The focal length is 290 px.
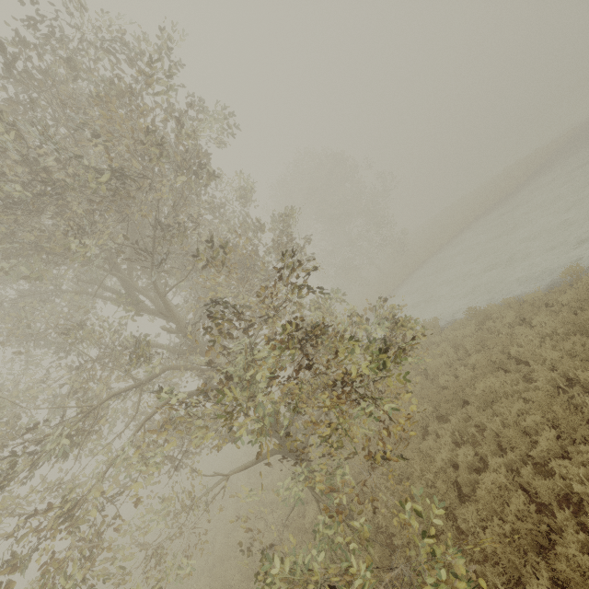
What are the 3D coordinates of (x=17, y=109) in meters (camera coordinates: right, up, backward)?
(-5.61, 3.73, -5.95)

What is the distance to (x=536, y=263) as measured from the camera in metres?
13.8

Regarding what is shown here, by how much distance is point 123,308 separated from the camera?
7.35 metres

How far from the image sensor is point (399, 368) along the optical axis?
15.2 feet

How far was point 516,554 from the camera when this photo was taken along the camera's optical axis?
16.0 feet

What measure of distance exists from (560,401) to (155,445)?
28.9 ft

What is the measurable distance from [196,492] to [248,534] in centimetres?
894

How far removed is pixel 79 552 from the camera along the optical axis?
17.8 feet

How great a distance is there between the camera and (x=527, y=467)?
245 inches

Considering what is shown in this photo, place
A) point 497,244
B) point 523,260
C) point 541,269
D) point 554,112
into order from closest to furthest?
point 541,269 → point 523,260 → point 497,244 → point 554,112

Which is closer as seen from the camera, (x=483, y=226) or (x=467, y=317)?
(x=467, y=317)

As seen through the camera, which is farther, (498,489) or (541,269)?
(541,269)

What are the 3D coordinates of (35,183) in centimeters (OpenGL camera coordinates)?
(-572, 245, -650)

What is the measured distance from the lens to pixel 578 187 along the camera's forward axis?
17547mm

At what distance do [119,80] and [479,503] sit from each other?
1070cm

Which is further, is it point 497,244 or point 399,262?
point 399,262

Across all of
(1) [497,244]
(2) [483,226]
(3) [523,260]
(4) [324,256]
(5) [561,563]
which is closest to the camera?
(5) [561,563]

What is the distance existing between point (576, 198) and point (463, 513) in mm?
18821

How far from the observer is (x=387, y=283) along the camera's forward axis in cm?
2961
